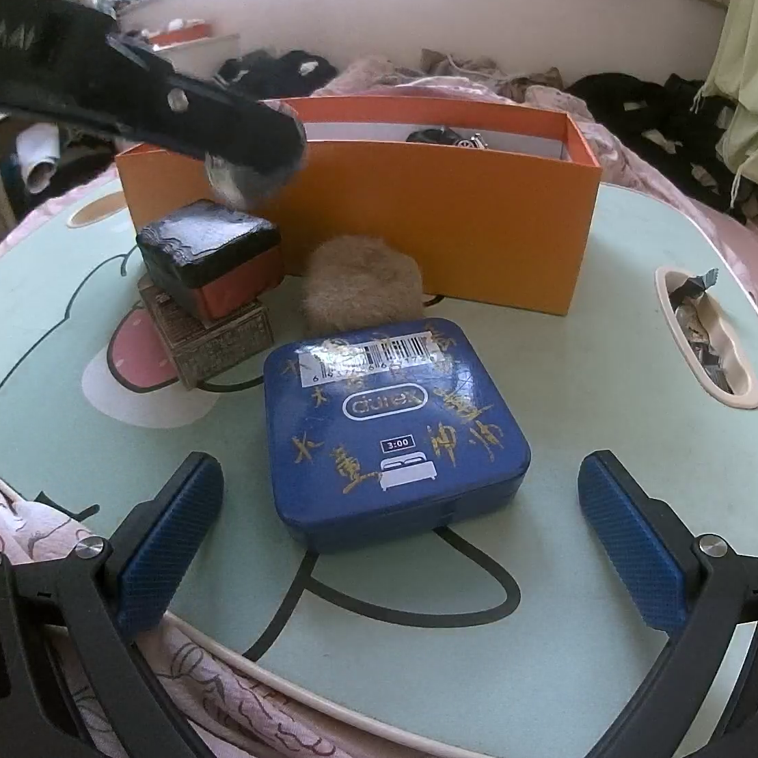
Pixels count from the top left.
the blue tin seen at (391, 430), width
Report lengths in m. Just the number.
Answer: 0.063
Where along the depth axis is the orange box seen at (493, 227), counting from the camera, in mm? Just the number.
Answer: 153
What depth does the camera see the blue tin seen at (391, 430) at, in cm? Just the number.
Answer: 10.3
